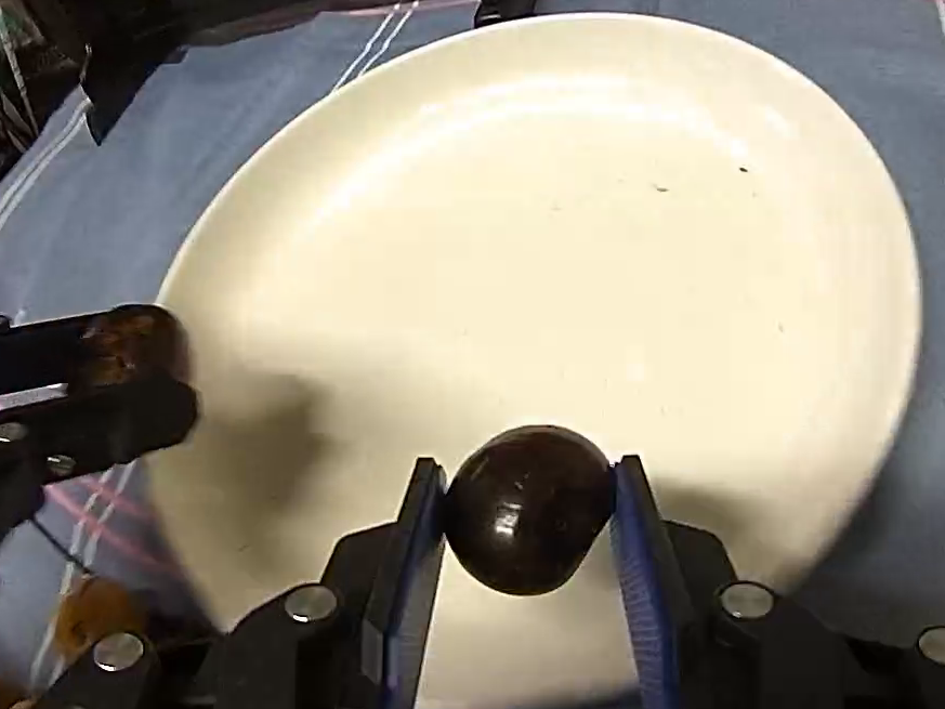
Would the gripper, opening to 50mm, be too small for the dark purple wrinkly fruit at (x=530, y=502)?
No
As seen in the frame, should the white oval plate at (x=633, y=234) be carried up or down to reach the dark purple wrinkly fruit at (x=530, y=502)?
Down
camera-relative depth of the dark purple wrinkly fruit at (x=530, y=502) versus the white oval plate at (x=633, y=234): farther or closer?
Closer
